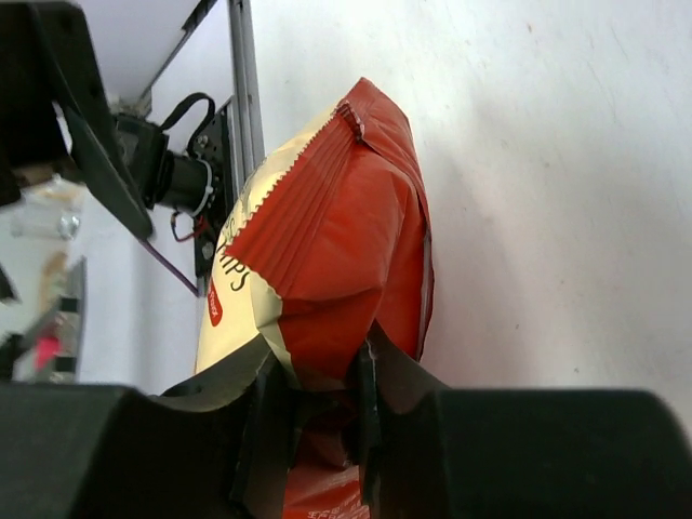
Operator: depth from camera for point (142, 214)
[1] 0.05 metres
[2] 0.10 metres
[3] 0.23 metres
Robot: 3
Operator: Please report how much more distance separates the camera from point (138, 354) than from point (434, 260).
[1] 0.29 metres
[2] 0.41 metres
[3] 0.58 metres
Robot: 1
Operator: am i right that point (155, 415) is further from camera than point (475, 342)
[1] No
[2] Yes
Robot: 1
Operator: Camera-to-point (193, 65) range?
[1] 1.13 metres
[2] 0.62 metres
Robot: 2
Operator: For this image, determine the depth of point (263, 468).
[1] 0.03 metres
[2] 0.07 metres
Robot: 2
